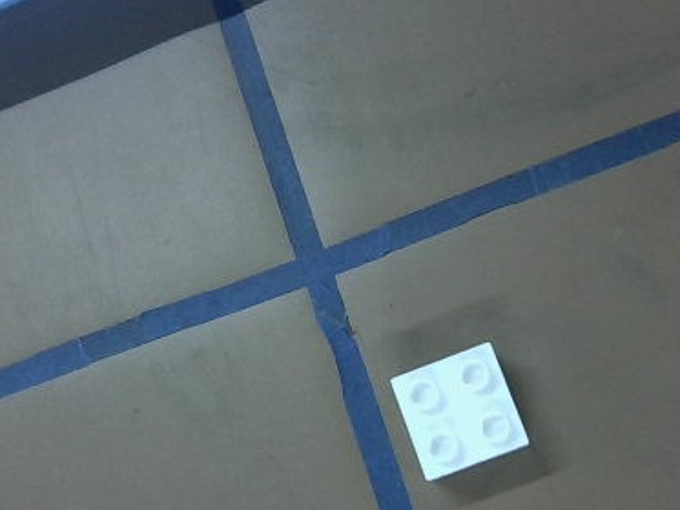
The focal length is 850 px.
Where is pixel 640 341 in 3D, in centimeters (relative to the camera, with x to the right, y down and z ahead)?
(9.2, 2.6, 25.3)

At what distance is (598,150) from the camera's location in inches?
10.63

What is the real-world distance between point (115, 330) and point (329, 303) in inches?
2.92

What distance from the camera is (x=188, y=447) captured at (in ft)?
0.907

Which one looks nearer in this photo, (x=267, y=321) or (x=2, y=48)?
(x=267, y=321)

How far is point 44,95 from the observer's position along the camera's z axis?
12.56 inches

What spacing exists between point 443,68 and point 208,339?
120 mm

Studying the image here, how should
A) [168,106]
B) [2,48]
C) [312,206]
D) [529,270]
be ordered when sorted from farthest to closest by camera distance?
[2,48] → [168,106] → [312,206] → [529,270]

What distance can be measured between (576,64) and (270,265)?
120 mm

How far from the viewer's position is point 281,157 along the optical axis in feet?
0.963

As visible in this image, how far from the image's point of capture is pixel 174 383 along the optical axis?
0.928ft

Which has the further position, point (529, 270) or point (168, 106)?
point (168, 106)

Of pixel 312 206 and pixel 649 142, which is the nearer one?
pixel 649 142

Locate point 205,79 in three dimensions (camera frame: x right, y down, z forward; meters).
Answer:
(-0.047, -0.061, 0.307)

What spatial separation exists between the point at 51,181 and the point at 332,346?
120mm

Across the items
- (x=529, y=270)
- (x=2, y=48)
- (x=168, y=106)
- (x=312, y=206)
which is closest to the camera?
(x=529, y=270)

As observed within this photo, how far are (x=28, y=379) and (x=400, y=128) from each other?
153 mm

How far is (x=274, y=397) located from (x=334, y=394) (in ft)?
0.065

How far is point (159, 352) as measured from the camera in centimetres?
28.7

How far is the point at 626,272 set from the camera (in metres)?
0.259

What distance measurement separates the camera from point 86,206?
0.305m

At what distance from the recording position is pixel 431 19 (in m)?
0.294

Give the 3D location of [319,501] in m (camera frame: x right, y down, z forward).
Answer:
(-0.006, 0.078, 0.263)
